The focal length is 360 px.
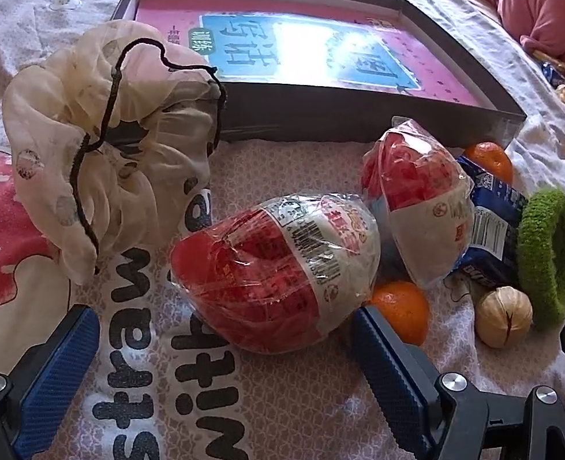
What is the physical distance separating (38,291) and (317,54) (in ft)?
0.817

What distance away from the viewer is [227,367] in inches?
4.91

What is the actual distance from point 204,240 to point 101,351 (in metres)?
0.057

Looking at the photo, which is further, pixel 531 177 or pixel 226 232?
pixel 531 177

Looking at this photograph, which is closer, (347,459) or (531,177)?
(347,459)

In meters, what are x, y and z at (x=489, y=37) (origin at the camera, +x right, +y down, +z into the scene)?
(0.336, -0.286, 0.429)

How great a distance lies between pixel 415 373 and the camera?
8.2 cm

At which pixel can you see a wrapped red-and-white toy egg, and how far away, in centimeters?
(274, 271), 10.9 centimeters

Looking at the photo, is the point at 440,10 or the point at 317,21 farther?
the point at 440,10

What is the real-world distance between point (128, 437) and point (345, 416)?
79 millimetres

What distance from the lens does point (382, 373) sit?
9.4cm

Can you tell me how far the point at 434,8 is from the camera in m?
0.449

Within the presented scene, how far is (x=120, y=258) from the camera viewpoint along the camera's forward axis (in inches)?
5.28

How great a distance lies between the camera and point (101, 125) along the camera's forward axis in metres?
0.102

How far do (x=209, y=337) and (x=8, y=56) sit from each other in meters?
0.252

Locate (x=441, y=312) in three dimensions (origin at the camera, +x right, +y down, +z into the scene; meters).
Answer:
(0.079, 0.041, 0.160)

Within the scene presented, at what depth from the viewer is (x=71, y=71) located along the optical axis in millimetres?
99

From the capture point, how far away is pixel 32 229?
0.124 meters
